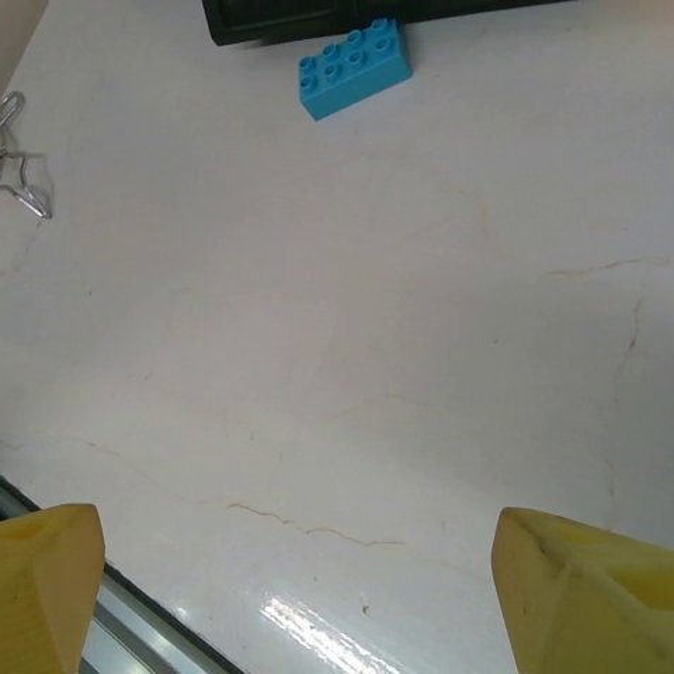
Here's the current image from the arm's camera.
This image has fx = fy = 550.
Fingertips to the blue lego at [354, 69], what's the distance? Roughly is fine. 29 cm.
